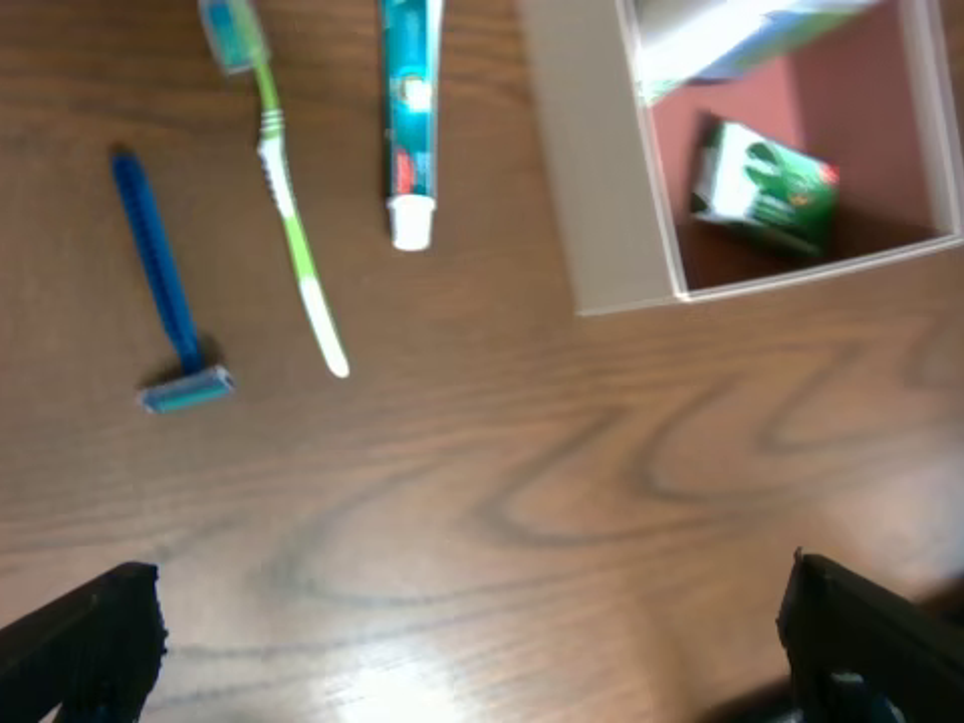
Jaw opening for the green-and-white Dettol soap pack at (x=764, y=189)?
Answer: 55 mm
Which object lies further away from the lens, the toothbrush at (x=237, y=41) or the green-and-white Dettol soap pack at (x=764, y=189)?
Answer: The green-and-white Dettol soap pack
